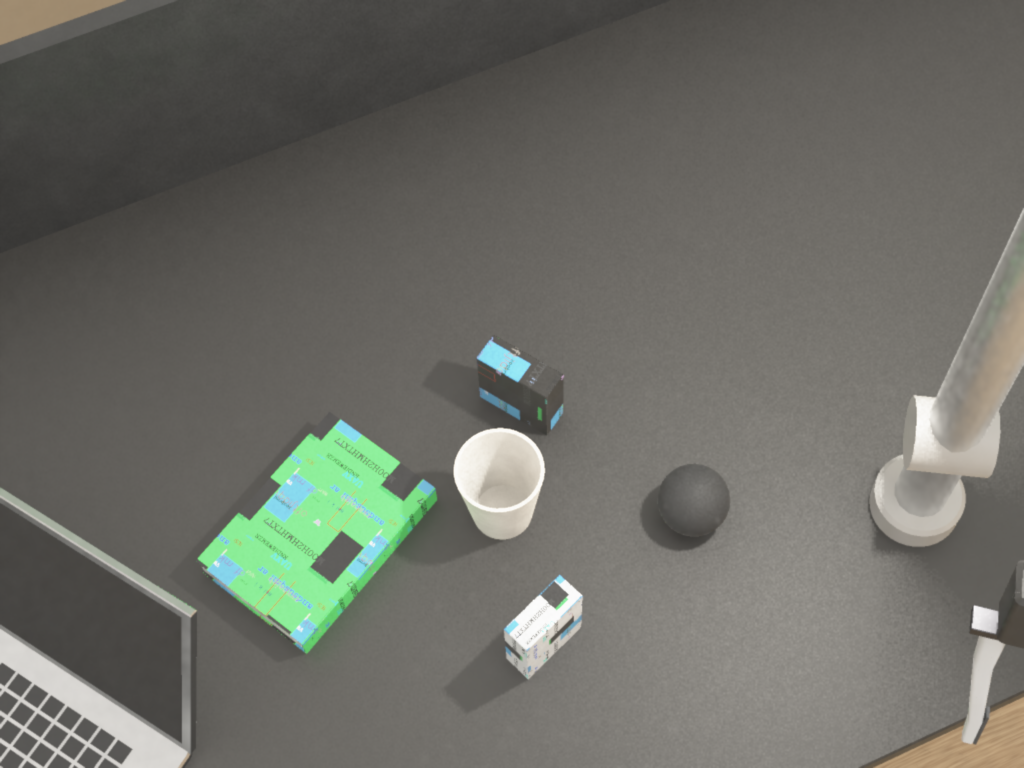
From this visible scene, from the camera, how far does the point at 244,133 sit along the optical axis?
1.681 meters

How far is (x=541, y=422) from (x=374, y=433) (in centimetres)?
16.3

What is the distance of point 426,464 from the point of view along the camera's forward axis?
1565 mm

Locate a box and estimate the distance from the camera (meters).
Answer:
(520, 384), 1.508 meters

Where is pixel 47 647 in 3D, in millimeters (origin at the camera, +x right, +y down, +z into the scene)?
(-413, 235, 1459)

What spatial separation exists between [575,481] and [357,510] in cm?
20.8

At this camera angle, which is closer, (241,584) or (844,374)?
(241,584)

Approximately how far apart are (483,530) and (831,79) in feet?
2.072

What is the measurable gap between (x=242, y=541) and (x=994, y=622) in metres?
0.743

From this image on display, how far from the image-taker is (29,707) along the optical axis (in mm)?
1458

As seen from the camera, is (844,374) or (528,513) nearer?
(528,513)

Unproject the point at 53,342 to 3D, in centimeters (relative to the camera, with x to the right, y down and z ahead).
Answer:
(-45.7, -4.1, 163.2)

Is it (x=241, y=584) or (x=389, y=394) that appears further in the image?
(x=389, y=394)

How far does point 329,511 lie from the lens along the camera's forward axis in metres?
1.514

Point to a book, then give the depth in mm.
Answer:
(317,531), 1506 mm

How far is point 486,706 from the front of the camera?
146.1 cm

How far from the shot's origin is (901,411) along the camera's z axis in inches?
62.07

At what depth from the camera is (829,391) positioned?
5.209ft

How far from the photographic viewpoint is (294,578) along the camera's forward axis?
1487 mm
